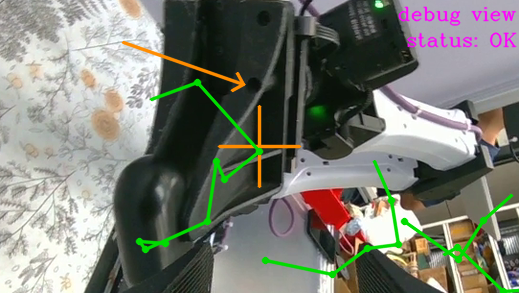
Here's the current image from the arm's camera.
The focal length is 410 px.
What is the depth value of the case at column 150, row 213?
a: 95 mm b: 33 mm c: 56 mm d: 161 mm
d
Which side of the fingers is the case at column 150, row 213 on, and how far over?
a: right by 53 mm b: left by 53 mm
b
